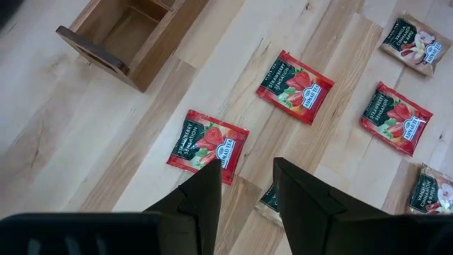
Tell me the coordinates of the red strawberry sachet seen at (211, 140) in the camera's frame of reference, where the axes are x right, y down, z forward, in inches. [-0.7, 0.5, 10.1]
